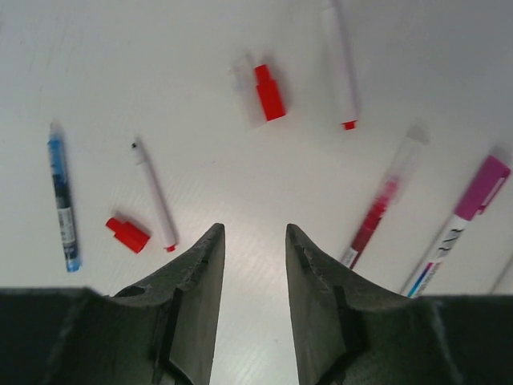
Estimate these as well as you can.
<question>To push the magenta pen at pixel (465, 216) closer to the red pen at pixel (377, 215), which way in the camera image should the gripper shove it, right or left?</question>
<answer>left</answer>
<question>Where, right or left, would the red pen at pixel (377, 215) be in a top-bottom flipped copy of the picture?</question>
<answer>right</answer>
